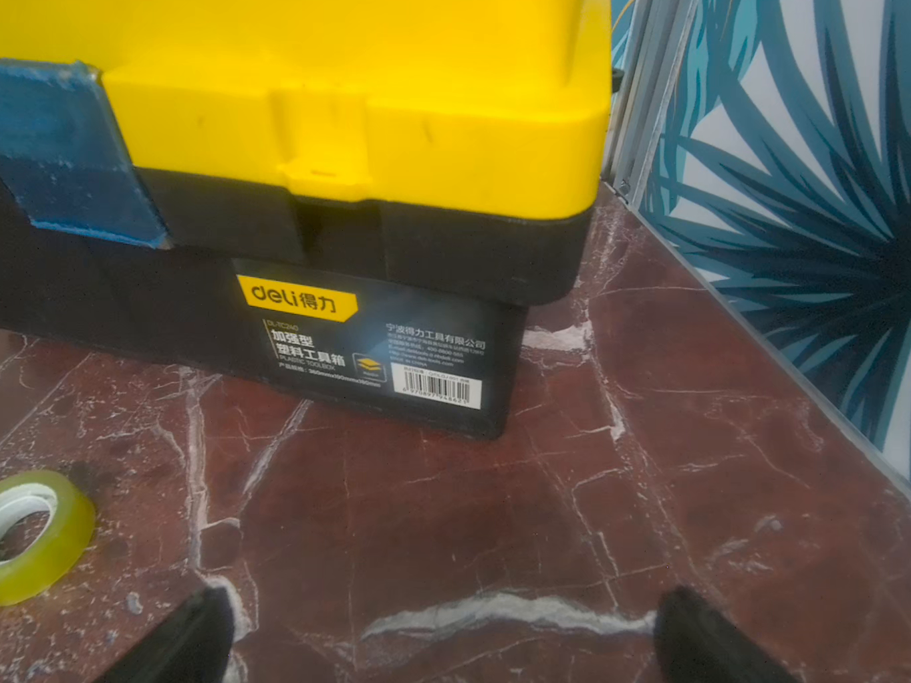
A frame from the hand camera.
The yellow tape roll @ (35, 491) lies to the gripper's left.
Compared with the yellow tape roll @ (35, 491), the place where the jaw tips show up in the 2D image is lower.
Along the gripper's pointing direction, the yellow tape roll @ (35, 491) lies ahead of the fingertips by 9.1 centimetres.
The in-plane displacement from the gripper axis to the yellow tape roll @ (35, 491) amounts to 18.5 centimetres to the left and 5.4 centimetres down.
